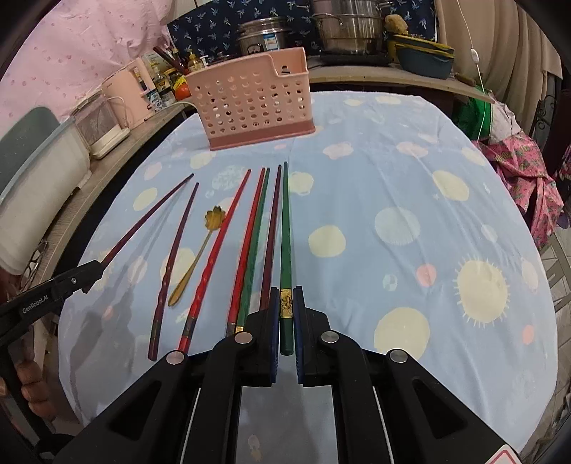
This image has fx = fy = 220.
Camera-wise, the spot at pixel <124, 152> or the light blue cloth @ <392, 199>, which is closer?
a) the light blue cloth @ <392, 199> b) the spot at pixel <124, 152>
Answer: a)
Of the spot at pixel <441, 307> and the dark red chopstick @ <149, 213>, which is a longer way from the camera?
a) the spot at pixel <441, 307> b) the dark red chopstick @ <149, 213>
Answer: b)
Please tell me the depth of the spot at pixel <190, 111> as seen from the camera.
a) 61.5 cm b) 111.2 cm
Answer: a)
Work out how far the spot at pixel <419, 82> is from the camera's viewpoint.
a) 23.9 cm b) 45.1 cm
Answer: b)
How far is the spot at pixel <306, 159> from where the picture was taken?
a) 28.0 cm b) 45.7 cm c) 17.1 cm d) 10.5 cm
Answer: a)
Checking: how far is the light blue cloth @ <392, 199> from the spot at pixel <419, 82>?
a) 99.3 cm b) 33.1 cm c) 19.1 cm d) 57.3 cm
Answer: d)
